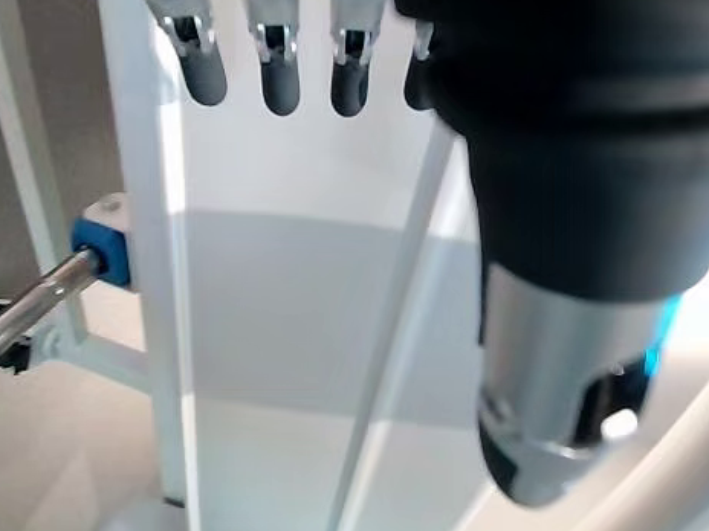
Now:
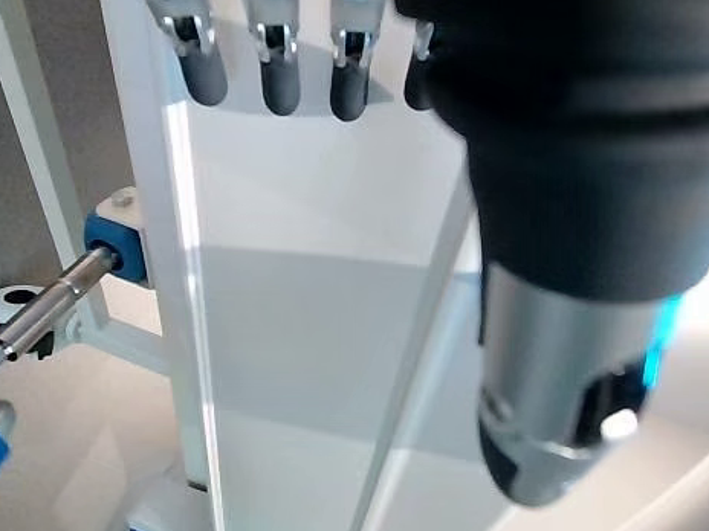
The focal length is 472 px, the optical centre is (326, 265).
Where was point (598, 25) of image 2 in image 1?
on the gripper
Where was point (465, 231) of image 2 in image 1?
[439, 217]
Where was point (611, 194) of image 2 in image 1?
on the gripper
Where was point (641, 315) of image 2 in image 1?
on the gripper
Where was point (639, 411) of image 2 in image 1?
on the gripper
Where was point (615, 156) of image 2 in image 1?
on the gripper
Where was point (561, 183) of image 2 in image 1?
on the gripper
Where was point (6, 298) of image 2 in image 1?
out of view
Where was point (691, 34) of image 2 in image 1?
on the gripper
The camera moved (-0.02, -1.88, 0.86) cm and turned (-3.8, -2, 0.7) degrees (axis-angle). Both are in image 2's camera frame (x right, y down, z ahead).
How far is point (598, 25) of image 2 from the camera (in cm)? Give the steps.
Same point in image 1: it moves with the camera, so can't triangulate
Depth ≈ 4.5 cm
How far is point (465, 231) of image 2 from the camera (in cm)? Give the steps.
Same point in image 1: (439, 217)
Lens distortion: small
Corrected for the turn = (439, 217) rotated by (3.8, 2, -0.7) degrees = (457, 183)
Disparity in y = 183 − 231 = -48 px
Pixels from centre = 183 − 265 = -82 px
Depth = (focal length × move down − pixels from centre × move ahead) / disparity = (472 × (-1.88) − (-82) × 0.86) / (-48) = (-887.36 − (-70.52)) / (-48) = -816.84 / (-48) = 17.0 cm
